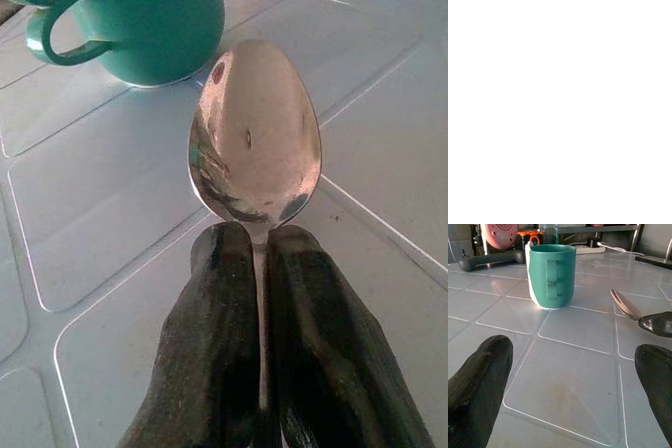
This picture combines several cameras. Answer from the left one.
Query: Can you tell if point (366,211) is closer to the camera than point (103,200)?
1: No
2: Yes
Result: 2
Query: Using depth, how far is point (242,220) from the polished steel spoon at (254,131)?
Result: 27 millimetres
Query: Please tell me the depth of the polished steel spoon at (254,131) as seen from the camera.
1: 66 millimetres
2: 114 millimetres
3: 38 millimetres
Result: 2
